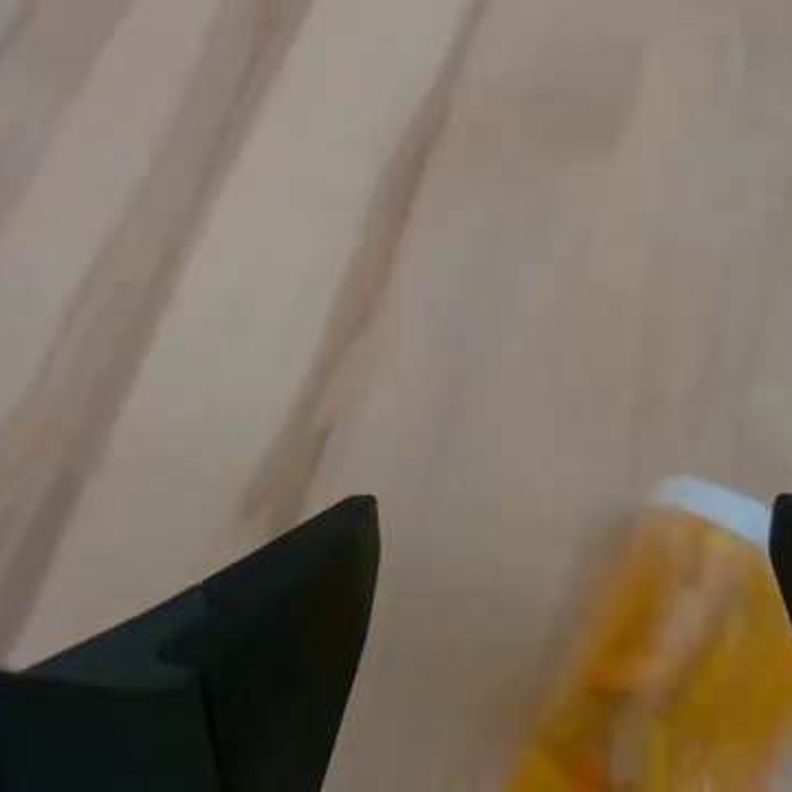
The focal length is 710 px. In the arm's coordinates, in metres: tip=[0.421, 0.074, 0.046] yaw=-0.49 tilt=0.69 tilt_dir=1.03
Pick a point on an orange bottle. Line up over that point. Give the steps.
Orange bottle: pixel (680, 647)
Where the gripper would land: (539, 558)
Gap right in the picture ≈ 0.030 m
Gap up in the picture ≈ -0.019 m
Picture right, in the arm's axes = (cos(yaw), sin(yaw)) = (cos(-0.49), sin(-0.49)) = (0.882, -0.471)
Picture up, in the arm's axes = (-sin(yaw), cos(yaw)) = (0.471, 0.882)
Move = gap right × picture right + gap up × picture up = 0.030 × (0.882, -0.471) + (-0.019) × (0.471, 0.882) = (0.018, -0.031) m
Goal = tip + move = (0.421, 0.074) + (0.018, -0.031) = (0.439, 0.043) m
Length of the move = √(0.018² + (-0.031)²) = 0.036 m
Lined up to begin with (within 0.02 m)? 0.036 ≥ 0.02, so no
